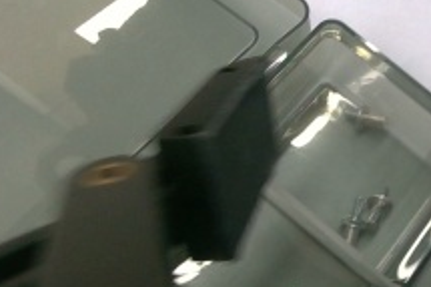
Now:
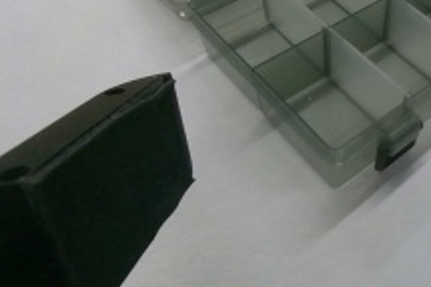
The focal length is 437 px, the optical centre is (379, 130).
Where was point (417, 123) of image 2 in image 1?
out of view
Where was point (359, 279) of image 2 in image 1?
out of view
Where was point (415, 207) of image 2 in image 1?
out of view
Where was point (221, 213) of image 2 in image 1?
out of view
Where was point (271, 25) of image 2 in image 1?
out of view
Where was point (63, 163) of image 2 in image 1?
on the gripper
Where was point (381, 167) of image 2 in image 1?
out of view
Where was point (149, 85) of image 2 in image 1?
on the gripper
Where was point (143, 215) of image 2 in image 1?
on the gripper
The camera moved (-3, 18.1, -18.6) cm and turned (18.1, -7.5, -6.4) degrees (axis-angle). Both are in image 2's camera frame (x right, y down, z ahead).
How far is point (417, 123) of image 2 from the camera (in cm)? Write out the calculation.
In image 1: out of view, so can't triangulate
Depth by eye ~ 21.7 cm
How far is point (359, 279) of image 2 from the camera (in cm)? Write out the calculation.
In image 1: out of view, so can't triangulate
Depth by eye ~ 20.1 cm
